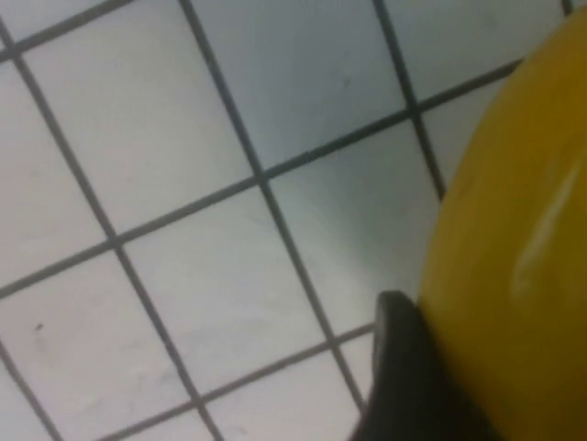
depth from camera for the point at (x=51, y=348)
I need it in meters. Roughly 0.187 meters from the viewpoint.
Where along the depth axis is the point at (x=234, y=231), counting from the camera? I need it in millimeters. I'd say 182 millimeters.
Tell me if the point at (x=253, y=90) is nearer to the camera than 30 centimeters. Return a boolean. true
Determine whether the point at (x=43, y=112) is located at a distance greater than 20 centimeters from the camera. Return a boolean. false
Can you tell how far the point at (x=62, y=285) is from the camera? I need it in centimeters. About 18.3 centimeters from the camera.
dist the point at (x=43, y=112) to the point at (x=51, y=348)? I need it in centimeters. Just about 7.7 centimeters.
